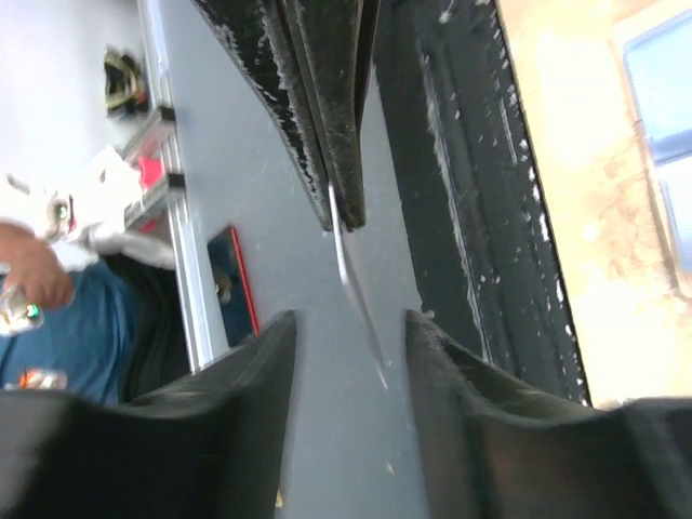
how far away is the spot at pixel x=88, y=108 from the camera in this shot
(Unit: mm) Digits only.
2214
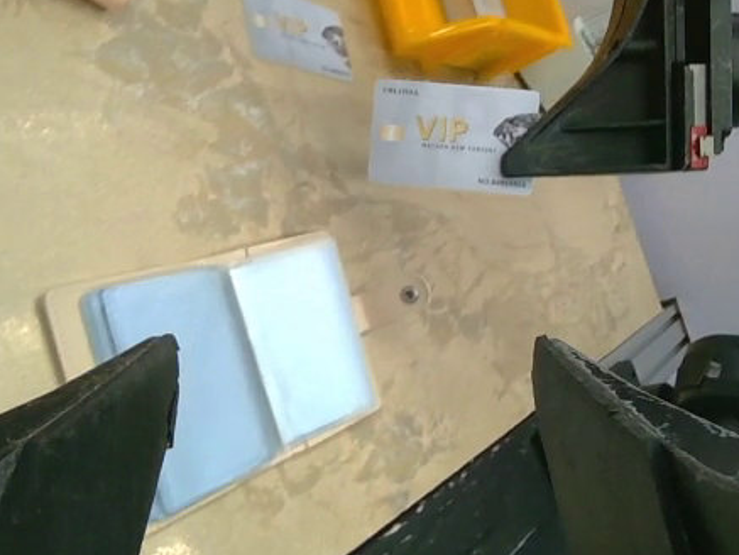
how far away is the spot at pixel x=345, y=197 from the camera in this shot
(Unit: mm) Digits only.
407
